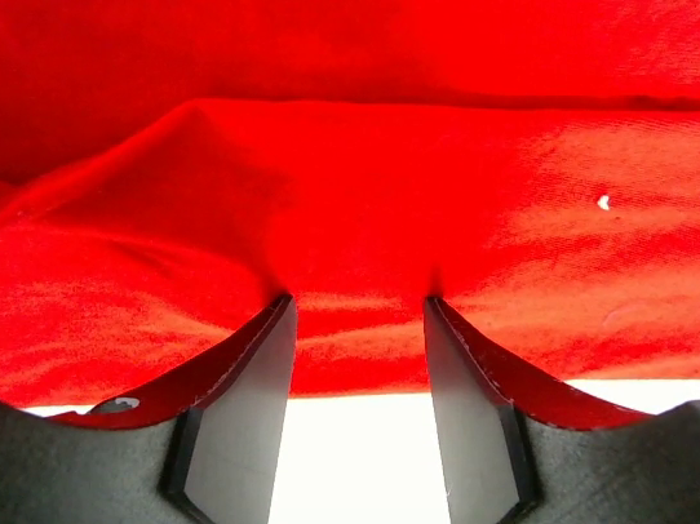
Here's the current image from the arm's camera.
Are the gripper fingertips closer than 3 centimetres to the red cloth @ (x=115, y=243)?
no
